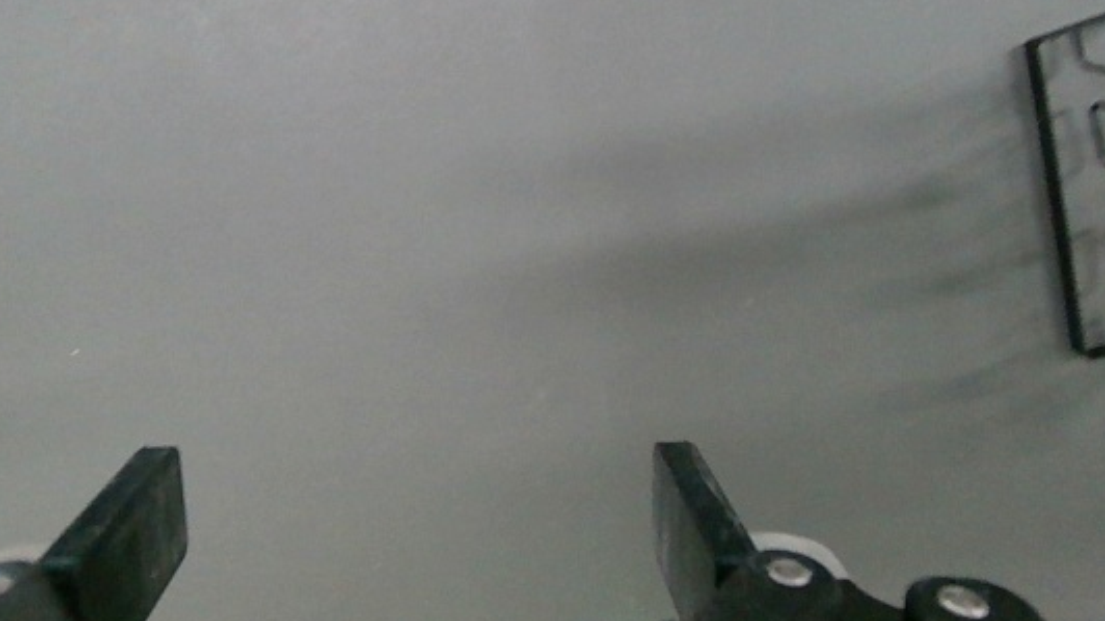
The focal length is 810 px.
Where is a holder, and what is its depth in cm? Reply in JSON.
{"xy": [1089, 185], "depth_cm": 52.5}
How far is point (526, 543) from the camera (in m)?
0.586
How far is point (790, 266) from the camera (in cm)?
53.9
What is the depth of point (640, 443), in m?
0.568
